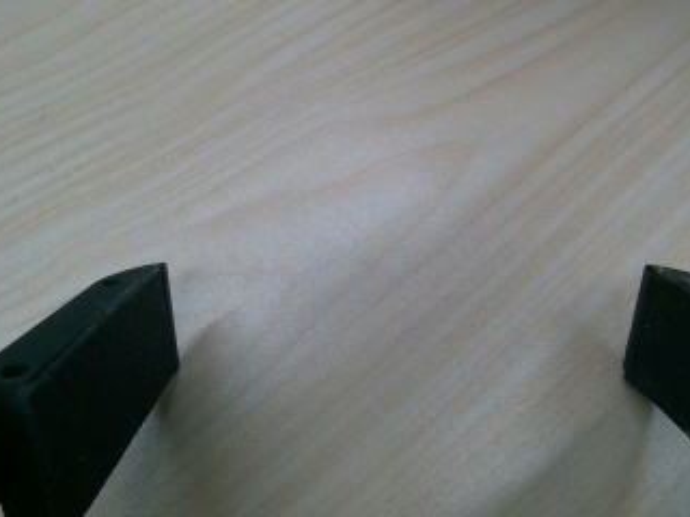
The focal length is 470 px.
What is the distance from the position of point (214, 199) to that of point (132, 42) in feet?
0.219

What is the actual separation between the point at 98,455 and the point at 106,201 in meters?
0.073

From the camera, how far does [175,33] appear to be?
0.145 metres

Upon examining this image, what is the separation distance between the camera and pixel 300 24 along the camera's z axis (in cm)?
14.5

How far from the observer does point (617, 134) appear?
0.122m

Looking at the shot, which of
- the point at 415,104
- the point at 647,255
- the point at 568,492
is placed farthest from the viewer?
the point at 415,104

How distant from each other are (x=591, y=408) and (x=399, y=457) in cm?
4.0

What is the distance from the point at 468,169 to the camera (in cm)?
11.9

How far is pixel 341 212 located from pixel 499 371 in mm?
51

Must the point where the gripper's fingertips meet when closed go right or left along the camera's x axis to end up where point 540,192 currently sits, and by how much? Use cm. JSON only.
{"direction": "right", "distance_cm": 3.5}

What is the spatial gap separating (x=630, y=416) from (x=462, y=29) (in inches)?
4.58

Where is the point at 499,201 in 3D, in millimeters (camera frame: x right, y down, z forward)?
(38, -14, 114)

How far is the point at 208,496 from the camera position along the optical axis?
0.291ft

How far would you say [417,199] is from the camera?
0.380 ft

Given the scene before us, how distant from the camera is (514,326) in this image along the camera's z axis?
10.1 centimetres

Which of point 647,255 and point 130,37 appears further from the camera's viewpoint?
point 130,37

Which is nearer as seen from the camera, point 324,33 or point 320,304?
point 320,304

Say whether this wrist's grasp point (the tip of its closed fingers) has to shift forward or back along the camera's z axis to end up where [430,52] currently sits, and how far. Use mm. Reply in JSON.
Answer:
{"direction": "forward", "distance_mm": 26}

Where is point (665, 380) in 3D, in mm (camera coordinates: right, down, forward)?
(50, 19, 71)

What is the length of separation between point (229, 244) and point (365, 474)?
5.9cm

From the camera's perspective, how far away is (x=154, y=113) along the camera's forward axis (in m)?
0.131

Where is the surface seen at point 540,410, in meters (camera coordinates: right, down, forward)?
(0.039, 0.031, 0.093)

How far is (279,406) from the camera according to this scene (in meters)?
0.095

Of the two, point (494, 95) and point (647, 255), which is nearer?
point (647, 255)

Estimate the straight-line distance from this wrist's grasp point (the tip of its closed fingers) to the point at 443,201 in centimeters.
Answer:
2.3

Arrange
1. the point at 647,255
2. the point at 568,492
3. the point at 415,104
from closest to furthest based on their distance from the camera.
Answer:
the point at 568,492, the point at 647,255, the point at 415,104

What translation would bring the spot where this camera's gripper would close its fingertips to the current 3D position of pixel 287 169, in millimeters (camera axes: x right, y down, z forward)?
(-28, -30, 9)
